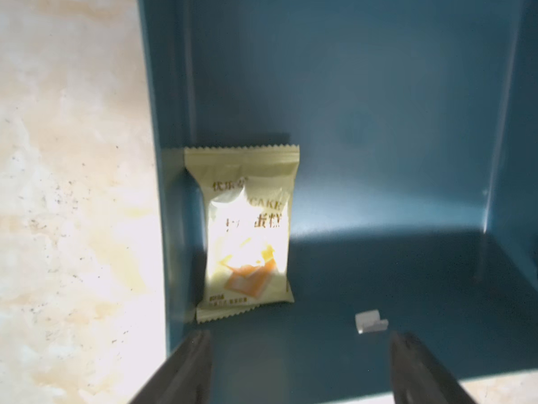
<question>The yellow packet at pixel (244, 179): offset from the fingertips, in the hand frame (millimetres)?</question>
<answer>left 24, up 2, forward 86</answer>
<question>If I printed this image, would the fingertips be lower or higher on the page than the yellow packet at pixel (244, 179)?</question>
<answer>lower</answer>
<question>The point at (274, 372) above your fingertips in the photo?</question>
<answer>no</answer>
